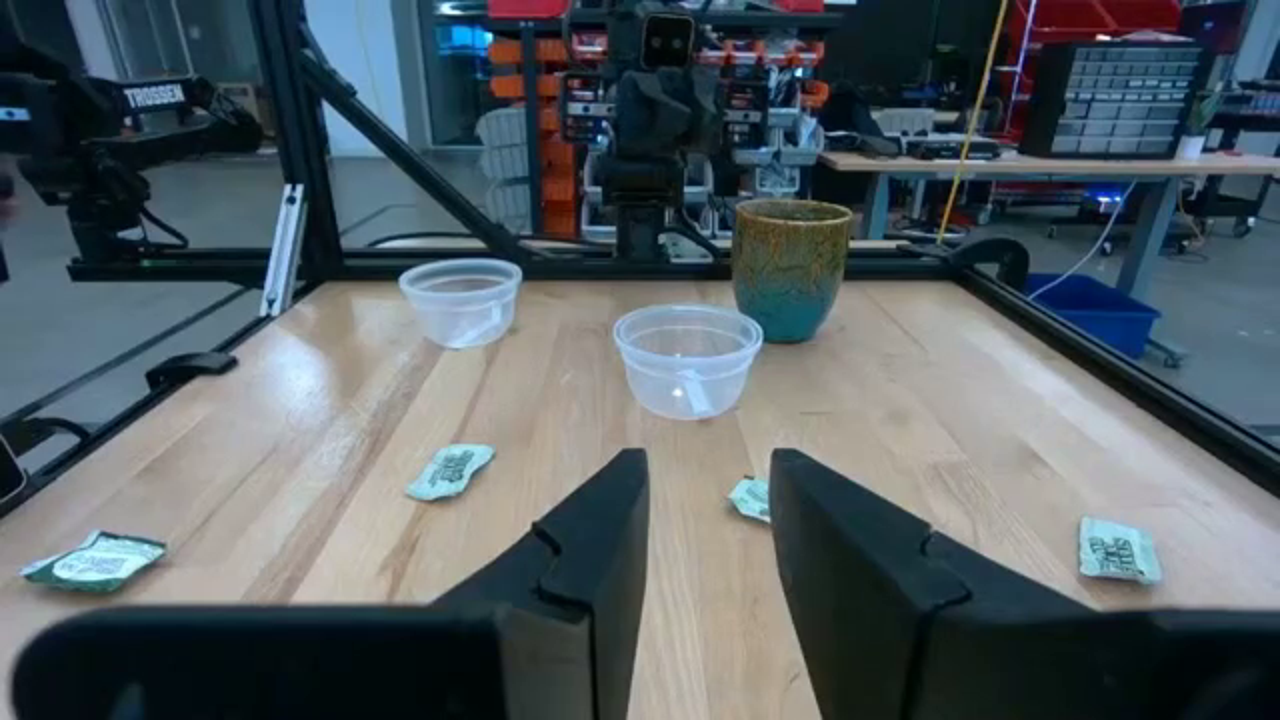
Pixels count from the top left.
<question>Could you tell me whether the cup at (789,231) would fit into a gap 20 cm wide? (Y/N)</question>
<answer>Y</answer>
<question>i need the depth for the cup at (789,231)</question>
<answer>51.0 cm</answer>
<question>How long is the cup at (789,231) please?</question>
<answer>13.0 cm</answer>
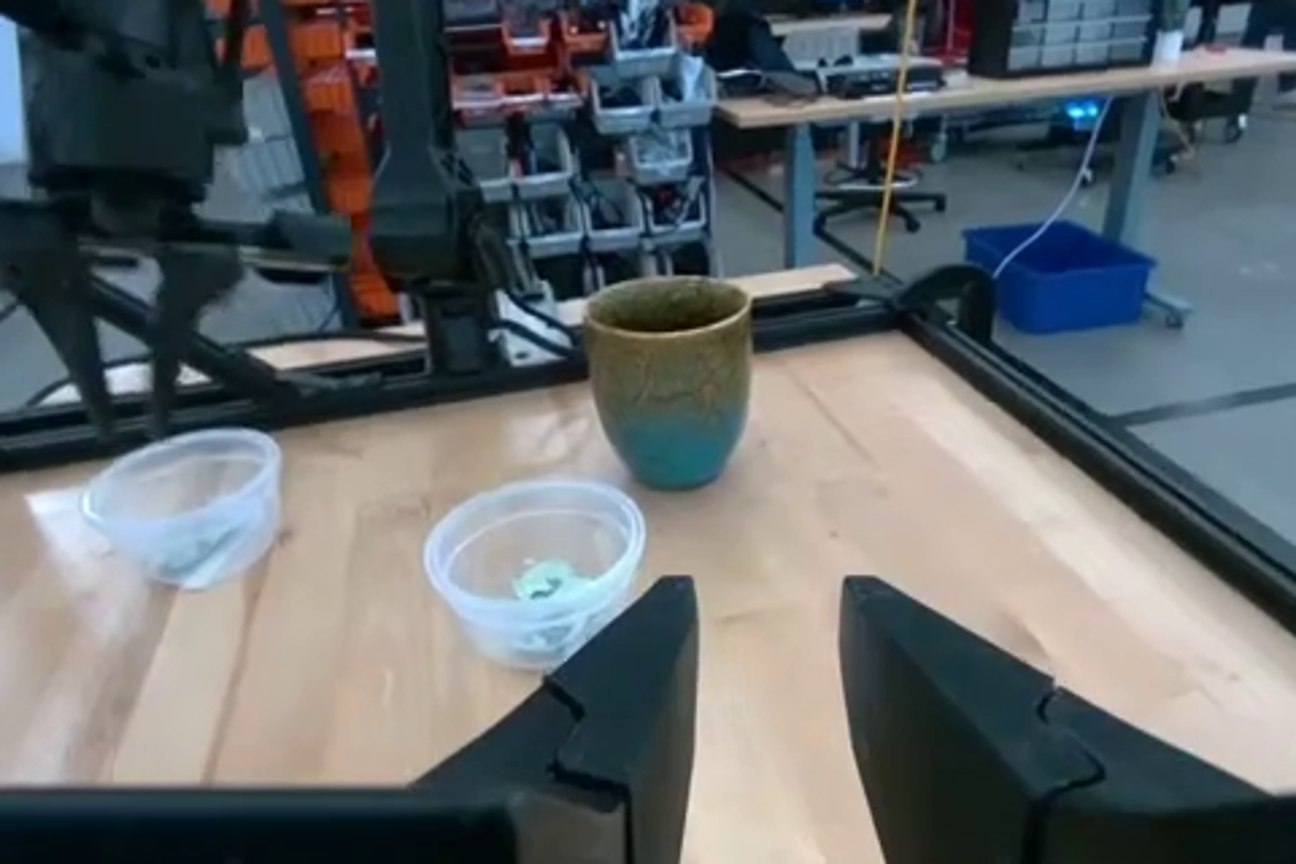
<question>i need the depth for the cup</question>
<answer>55.2 cm</answer>
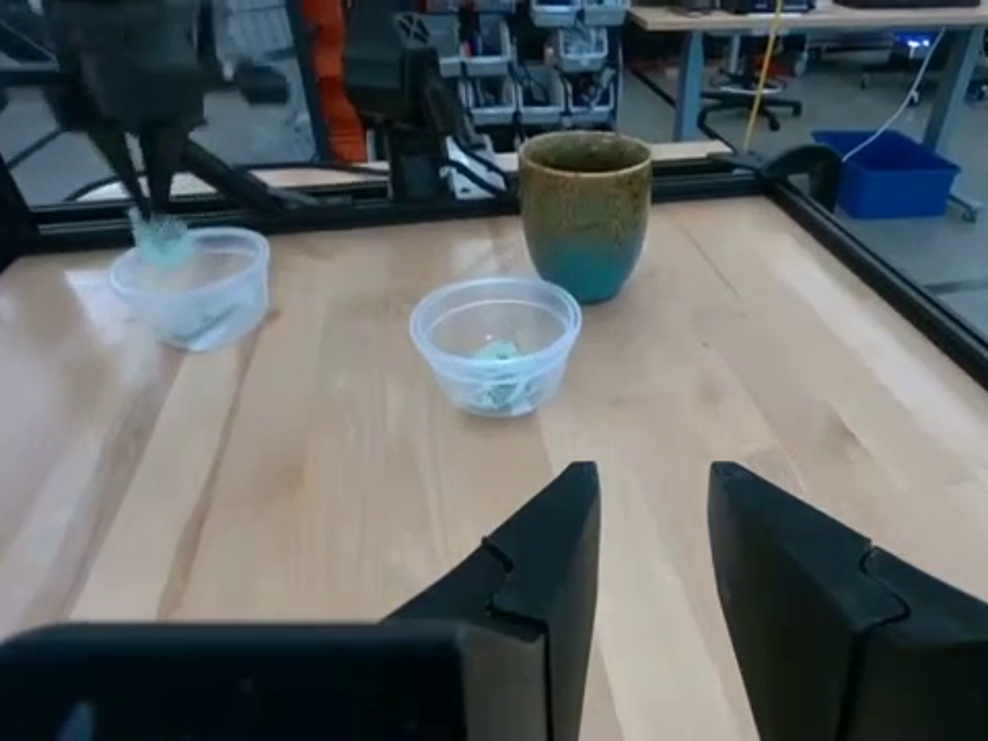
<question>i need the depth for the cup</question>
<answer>47.5 cm</answer>
